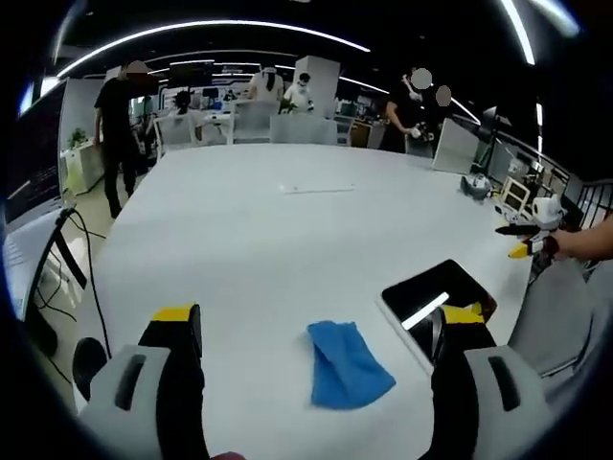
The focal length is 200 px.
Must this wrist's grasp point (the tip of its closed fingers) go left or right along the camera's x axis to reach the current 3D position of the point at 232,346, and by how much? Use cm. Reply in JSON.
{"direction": "left", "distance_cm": 10.1}

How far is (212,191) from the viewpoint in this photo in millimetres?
546

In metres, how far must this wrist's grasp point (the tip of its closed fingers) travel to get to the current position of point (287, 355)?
0.14

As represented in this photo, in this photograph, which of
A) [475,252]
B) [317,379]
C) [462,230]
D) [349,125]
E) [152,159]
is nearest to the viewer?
[317,379]

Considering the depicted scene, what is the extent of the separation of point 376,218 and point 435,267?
0.20 meters

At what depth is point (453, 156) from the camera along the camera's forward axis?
1220 mm

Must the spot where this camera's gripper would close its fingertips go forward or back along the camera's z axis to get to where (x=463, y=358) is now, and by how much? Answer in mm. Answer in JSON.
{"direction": "back", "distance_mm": 80}

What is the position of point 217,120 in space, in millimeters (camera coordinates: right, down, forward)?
(-1226, -1349, 2115)

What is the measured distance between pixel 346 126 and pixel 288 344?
145.55 inches

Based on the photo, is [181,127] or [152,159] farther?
[152,159]

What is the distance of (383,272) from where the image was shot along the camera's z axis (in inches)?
13.30

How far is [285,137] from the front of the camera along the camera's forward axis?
45.46 inches

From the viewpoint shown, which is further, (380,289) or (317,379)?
(380,289)

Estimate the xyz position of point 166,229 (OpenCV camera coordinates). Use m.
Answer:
(-0.338, 0.007, 0.373)

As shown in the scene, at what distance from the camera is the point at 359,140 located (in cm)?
371.7

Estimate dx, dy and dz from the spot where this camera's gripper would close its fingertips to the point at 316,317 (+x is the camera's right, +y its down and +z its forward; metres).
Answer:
(0.005, 0.074, 0.135)

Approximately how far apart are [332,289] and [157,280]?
0.991 ft

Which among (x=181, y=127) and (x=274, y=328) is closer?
(x=274, y=328)

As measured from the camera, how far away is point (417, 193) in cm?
71.4

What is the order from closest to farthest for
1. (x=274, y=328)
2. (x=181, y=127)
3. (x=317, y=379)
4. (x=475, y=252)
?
(x=317, y=379) → (x=274, y=328) → (x=475, y=252) → (x=181, y=127)

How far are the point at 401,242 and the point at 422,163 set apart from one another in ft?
3.97

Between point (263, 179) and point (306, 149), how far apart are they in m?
0.49

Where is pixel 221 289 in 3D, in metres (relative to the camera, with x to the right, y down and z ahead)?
(-0.142, 0.097, 0.278)

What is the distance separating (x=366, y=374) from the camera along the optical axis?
0.18m

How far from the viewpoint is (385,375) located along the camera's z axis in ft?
0.58

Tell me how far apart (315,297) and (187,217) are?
1.177ft

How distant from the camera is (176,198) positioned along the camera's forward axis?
1.602ft
